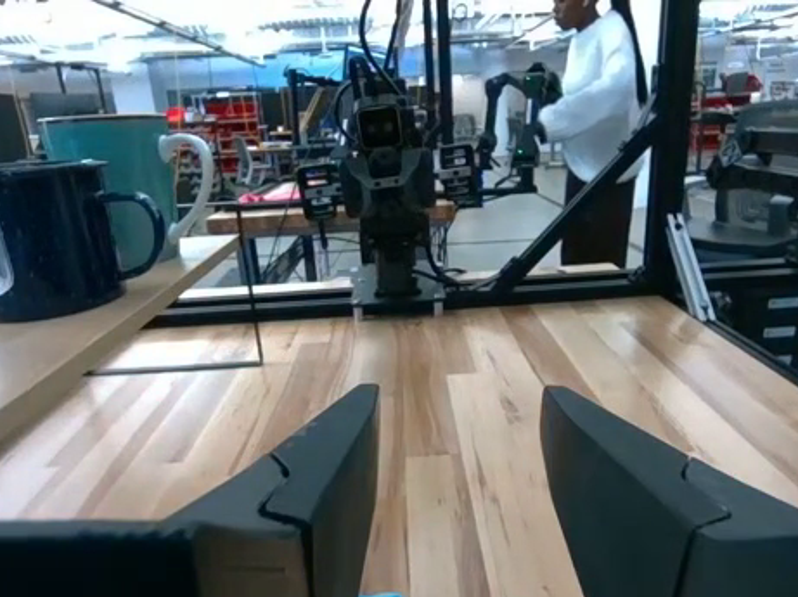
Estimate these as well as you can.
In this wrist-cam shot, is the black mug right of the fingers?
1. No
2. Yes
1
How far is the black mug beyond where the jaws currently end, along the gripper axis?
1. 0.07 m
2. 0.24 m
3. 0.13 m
2
